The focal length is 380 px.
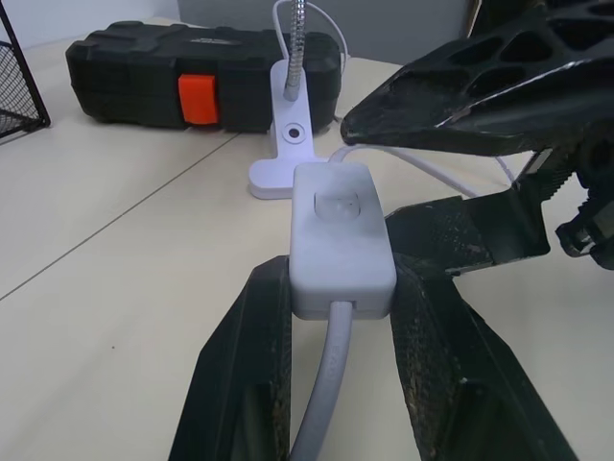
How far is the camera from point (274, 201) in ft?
0.94

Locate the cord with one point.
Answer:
(321, 394)

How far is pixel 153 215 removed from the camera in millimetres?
265

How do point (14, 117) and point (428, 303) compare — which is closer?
point (428, 303)

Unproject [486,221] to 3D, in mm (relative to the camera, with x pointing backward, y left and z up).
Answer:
(-140, -67, 4)

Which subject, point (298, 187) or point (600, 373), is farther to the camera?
point (600, 373)

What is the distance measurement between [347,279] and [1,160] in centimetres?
36.1

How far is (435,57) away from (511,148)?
0.086ft

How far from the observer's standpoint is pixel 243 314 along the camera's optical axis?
0.08 meters

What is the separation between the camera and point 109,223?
0.26 meters

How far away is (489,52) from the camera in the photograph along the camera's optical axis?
0.07m

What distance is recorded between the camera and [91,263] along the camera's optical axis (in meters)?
0.23

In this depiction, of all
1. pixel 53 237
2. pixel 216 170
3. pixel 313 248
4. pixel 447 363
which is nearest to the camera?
pixel 447 363

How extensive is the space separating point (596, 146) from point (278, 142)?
0.22 meters

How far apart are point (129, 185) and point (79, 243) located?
6.8 centimetres

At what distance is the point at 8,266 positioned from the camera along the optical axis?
0.22 meters

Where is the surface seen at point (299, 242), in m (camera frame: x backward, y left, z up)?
(-0.090, 0.002, -0.002)

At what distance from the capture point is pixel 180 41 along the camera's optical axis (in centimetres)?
36.2

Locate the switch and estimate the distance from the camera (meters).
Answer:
(341, 235), 0.090 meters
